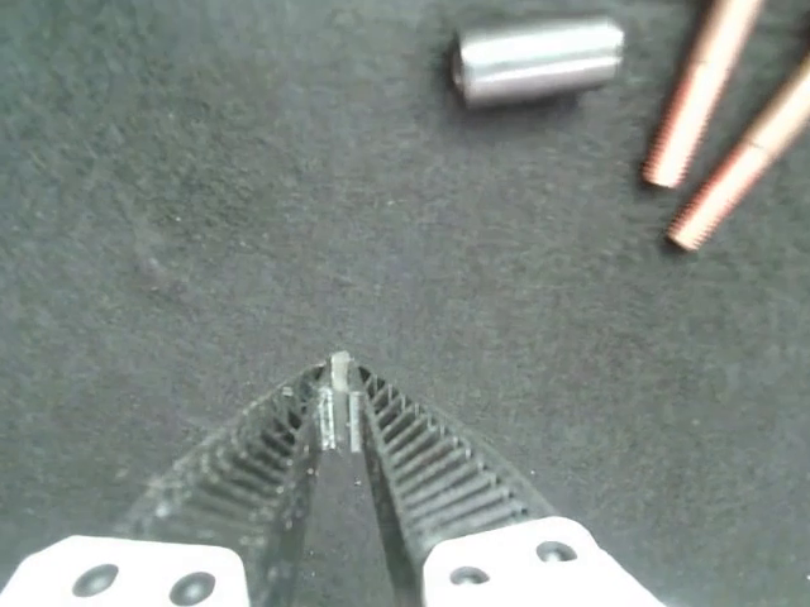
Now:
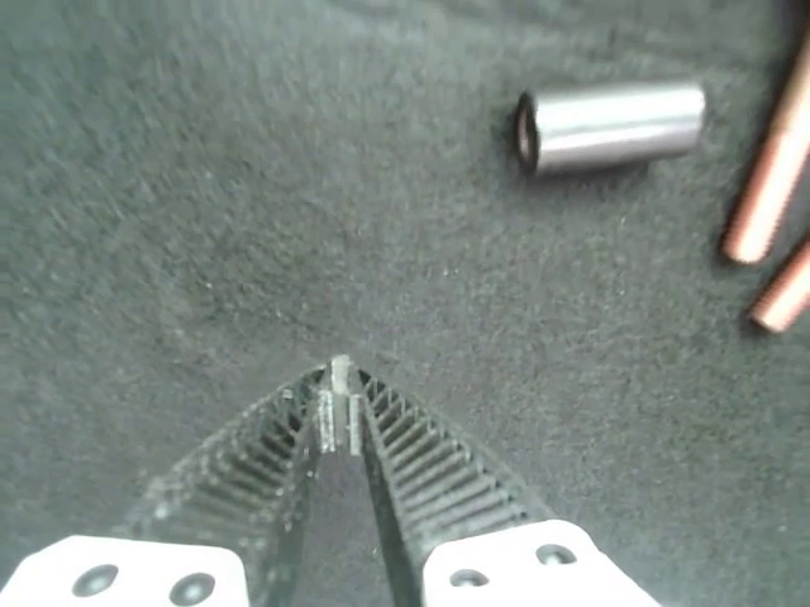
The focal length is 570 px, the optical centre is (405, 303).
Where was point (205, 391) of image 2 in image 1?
[183, 313]
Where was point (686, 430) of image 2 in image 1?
[609, 338]
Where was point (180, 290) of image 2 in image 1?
[152, 224]
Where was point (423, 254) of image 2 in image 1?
[370, 186]
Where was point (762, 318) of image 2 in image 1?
[678, 237]
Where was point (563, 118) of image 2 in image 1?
[488, 58]
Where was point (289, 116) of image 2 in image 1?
[240, 59]
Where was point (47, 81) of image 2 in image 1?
[16, 33]
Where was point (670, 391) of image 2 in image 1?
[596, 304]
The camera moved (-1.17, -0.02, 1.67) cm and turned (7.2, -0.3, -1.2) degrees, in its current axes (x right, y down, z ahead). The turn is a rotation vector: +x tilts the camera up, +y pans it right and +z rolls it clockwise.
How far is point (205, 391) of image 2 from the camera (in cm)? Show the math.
Same point in image 1: (183, 313)
Lens distortion: small
Without the rotation = (183, 313) rotated by (-7.2, 0.3, 1.2) degrees = (183, 380)
Shift in x = 183 - 205 = -22 px
Pixels from centre = 183 - 405 = -222 px
Depth = (focal length * move right - pixels from centre * move ahead) / shift = (570 * (-1.17) - (-222) * 1.67) / (-22) = (-666.9 - (-370.74)) / (-22) = -296.16 / (-22) = 13.5 cm
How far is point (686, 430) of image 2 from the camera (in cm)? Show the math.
Same point in image 1: (609, 338)
Lens distortion: small
Without the rotation = (609, 338) rotated by (-7.2, 0.3, 1.2) degrees = (614, 415)
Shift in x = 614 - 686 = -72 px
Pixels from centre = 614 - 405 = 209 px
Depth = (focal length * move right - pixels from centre * move ahead) / shift = (570 * (-1.17) - 209 * 1.67) / (-72) = (-666.9 - 349.03) / (-72) = -1015.93 / (-72) = 14.1 cm
